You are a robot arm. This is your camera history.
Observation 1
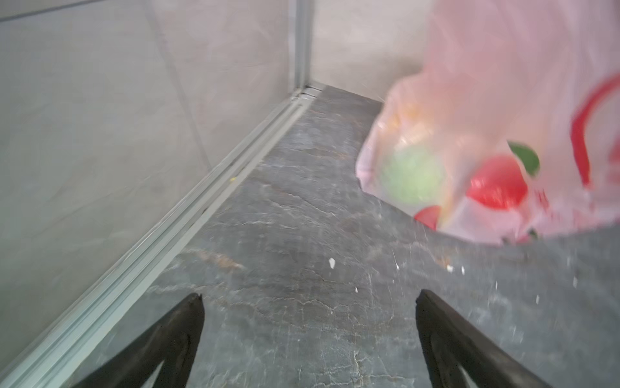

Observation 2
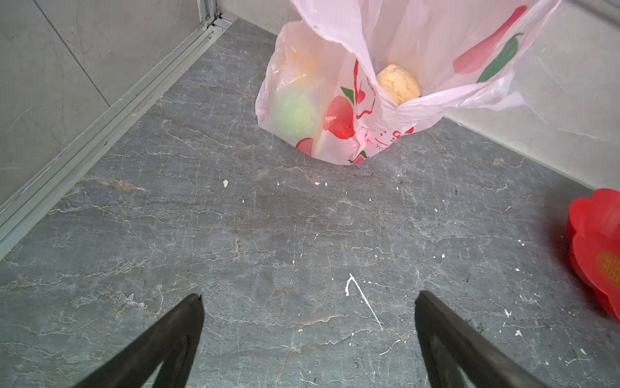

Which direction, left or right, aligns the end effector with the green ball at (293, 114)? The answer is left.
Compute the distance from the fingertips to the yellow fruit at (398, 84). About 16 in from the yellow fruit at (398, 84).
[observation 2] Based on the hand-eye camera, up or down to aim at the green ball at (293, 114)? Up.
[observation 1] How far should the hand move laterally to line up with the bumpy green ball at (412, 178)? Roughly 5 in right.
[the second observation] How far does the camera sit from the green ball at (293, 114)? Its depth is about 12 in.
